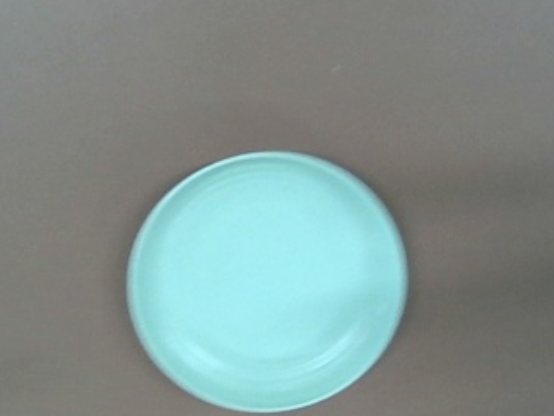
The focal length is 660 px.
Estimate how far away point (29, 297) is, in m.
0.502
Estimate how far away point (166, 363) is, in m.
0.495
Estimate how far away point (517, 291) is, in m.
0.506
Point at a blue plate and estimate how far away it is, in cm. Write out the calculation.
Location: (269, 269)
Opposite edges: (129, 282), (406, 282)
Apparent size = 406 − 129 = 277 px
Actual size ≈ 20.1 cm
Distance = focal length × actual size ÷ apparent size = 660 × 20.1 ÷ 277 = 47.9 cm
